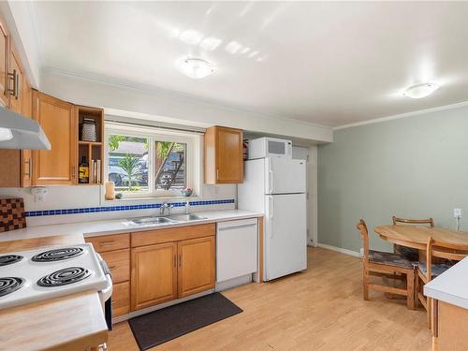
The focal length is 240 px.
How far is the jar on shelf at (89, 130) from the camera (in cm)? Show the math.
Opposite edges: (89, 118), (88, 141)
True span ≈ 22.3 cm
Span in the image = √((89 - 88)² + (141 - 118)²) = 23 px
Distance from the camera = focal length × true span / span in the image = 240 × 22.3 / 23 = 232.7 cm
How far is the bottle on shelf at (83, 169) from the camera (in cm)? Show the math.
Opposite edges: (83, 155), (83, 183)
True span ≈ 26.3 cm
Span in the image = 183 - 155 = 28 px
Distance from the camera = focal length × true span / span in the image = 240 × 26.3 / 28 = 225.4 cm
